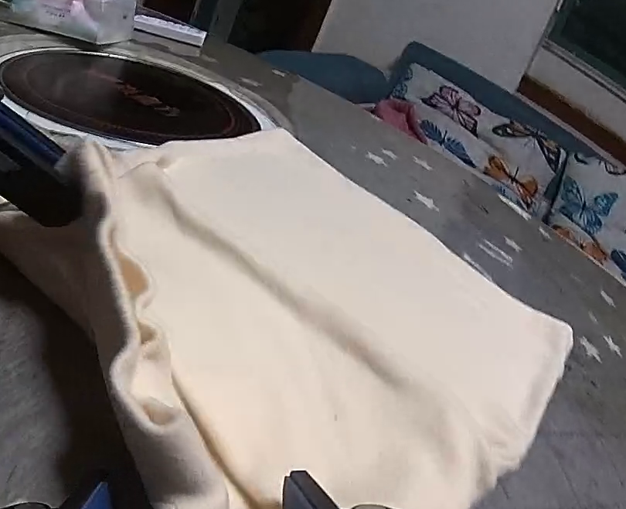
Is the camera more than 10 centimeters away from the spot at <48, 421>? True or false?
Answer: True
